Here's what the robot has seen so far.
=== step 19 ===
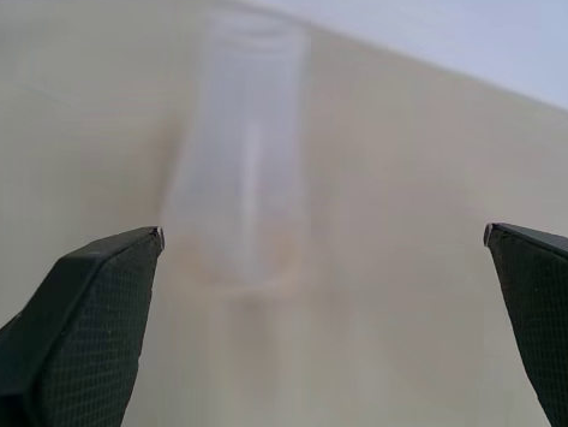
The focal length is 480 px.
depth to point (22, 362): 5.8 cm.
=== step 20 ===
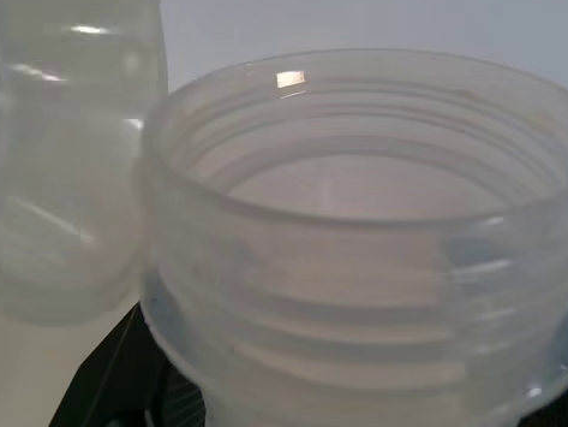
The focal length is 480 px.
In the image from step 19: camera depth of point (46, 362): 5.8 cm.
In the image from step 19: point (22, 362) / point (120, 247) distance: 2.7 cm.
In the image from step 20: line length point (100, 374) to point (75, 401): 0.4 cm.
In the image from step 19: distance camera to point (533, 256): 8.1 cm.
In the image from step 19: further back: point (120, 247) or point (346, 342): Point (346, 342).
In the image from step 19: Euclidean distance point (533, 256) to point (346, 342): 15.6 cm.
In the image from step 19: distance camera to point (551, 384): 7.5 cm.
